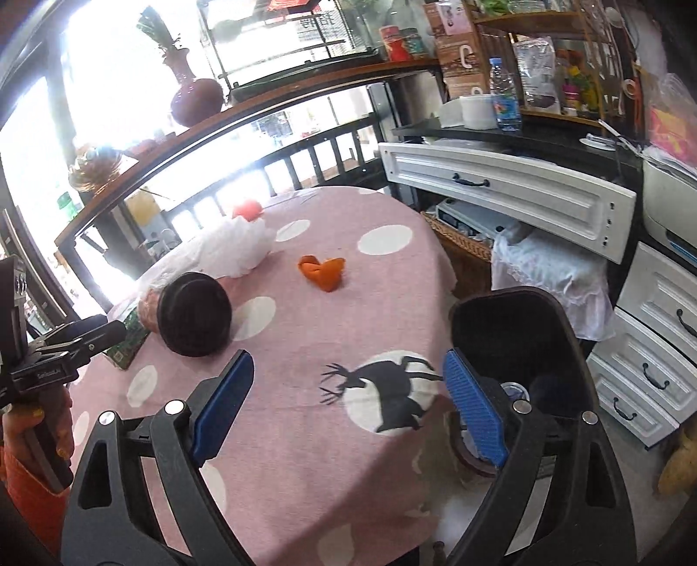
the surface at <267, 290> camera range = 31.8 cm
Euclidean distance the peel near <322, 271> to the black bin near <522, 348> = 44.1 cm
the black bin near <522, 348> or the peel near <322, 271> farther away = The black bin
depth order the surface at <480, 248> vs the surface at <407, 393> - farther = The surface at <480, 248>
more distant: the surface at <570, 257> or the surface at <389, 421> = The surface at <570, 257>
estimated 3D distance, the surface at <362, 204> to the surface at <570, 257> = 50.0 cm
